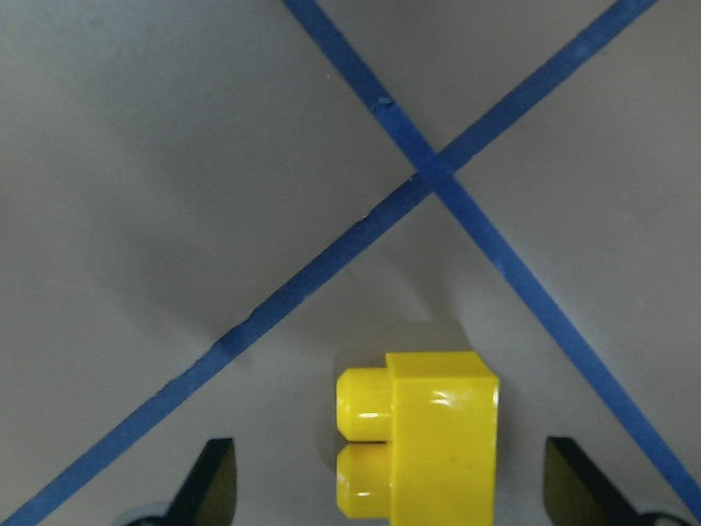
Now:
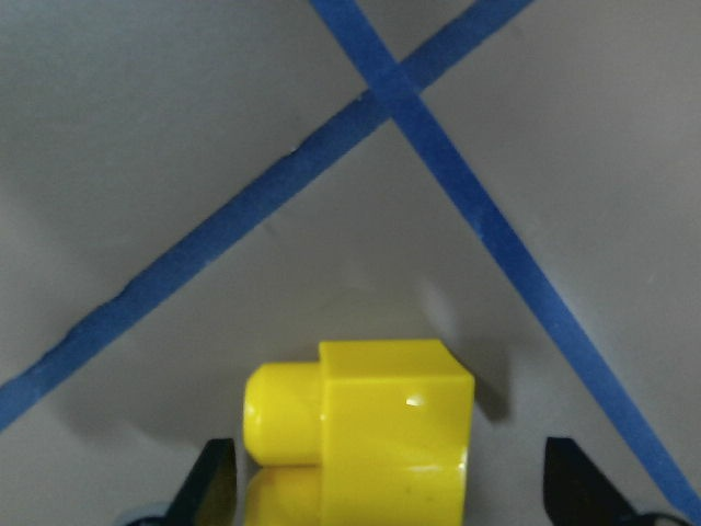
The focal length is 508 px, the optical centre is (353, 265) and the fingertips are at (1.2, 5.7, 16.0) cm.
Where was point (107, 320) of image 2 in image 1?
[238, 337]
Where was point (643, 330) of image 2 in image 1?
[638, 344]
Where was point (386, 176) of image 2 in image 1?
[431, 233]
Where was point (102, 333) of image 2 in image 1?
[235, 346]
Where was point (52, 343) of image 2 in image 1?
[201, 354]
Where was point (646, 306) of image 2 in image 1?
[639, 325]
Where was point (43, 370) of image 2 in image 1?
[195, 373]
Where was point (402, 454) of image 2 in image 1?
[448, 433]
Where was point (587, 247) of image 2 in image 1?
[588, 281]
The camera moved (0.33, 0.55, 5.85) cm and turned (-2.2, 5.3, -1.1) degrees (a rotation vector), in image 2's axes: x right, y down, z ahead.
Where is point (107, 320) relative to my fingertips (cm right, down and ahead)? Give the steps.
In image 1: (238, 337)
Lens distortion: small
Without the rotation = (238, 337) rotated by (2.2, -5.3, 1.1) degrees = (187, 316)
Shift in x = 187 - 107 = 80 px
Pixels from centre = 187 - 353 = -166 px
Depth = (focal length × move right - pixels from centre × move ahead) / shift = (508 × 0.33 - (-166) × 5.85) / 80 = (167.64 - (-971.1)) / 80 = 1138.74 / 80 = 14.2 cm
Right of the camera = (x - centre x) × depth / focal length = (107 - 353) × 14.2 / 508 = -6.9 cm
Down from the camera = (y - centre y) × depth / focal length = (320 - 265) × 14.2 / 508 = 1.5 cm
Offset = (right, down, depth) - fingertips = (-6.9, 1.5, 14.2) - (1.2, 5.7, 16.0) = (-8.1, -4.2, -1.8) cm
Between the fingers? no
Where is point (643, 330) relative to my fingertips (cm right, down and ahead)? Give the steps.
In image 1: (638, 344)
Lens distortion: small
Without the rotation = (638, 344) rotated by (2.2, -5.3, 1.1) degrees = (577, 326)
Shift in x = 577 - 643 = -66 px
Pixels from centre = 577 - 353 = 224 px
Depth = (focal length × move right - pixels from centre × move ahead) / shift = (508 × 0.33 - 224 × 5.85) / (-66) = (167.64 - 1310.4) / (-66) = -1142.76 / (-66) = 17.3 cm
Right of the camera = (x - centre x) × depth / focal length = (643 - 353) × 17.3 / 508 = 9.9 cm
Down from the camera = (y - centre y) × depth / focal length = (330 - 265) × 17.3 / 508 = 2.2 cm
Offset = (right, down, depth) - fingertips = (9.9, 2.2, 17.3) - (1.2, 5.7, 16.0) = (8.7, -3.5, 1.3) cm
Between the fingers? no
